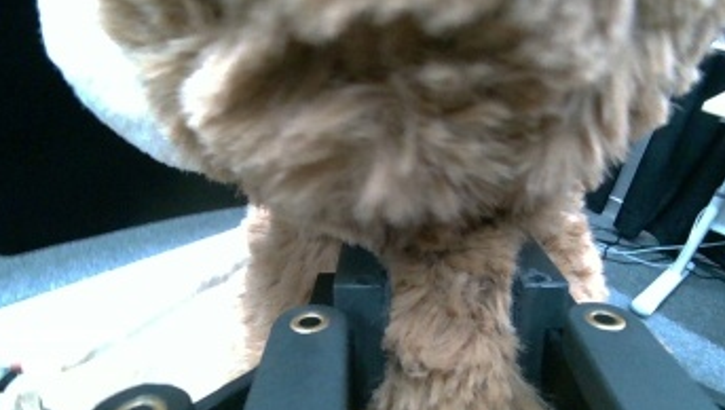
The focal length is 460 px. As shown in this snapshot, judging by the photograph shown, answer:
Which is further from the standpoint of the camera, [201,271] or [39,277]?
[39,277]

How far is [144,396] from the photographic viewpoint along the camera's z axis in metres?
0.062

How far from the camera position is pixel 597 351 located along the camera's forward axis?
0.061m

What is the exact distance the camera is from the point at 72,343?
43.5cm

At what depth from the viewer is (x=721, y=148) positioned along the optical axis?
5.413 ft

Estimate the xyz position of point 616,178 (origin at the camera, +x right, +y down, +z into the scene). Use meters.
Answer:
(1.175, -0.123, 2.045)

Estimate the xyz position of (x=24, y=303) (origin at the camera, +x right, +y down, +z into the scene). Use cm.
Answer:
(-33.0, 9.7, 46.7)

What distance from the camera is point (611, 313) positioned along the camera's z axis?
70 millimetres

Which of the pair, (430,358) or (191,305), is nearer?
(430,358)

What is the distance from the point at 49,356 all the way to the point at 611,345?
19.20 inches

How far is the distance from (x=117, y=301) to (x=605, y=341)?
0.520 metres

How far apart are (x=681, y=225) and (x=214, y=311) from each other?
1.981m

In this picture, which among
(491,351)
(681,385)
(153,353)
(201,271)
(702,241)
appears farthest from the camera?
(702,241)

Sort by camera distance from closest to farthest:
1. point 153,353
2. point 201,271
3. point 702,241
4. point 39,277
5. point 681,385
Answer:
point 681,385, point 153,353, point 201,271, point 39,277, point 702,241

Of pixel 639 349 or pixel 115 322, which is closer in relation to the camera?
pixel 639 349

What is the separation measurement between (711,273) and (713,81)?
77.8 cm

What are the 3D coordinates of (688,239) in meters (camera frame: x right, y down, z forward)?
(1.255, 0.134, 1.672)

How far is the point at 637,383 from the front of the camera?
2.16 inches

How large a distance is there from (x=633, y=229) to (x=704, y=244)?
27.4cm

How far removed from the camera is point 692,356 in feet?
4.527

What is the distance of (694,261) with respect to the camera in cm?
177.8

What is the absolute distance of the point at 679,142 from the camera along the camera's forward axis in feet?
5.639
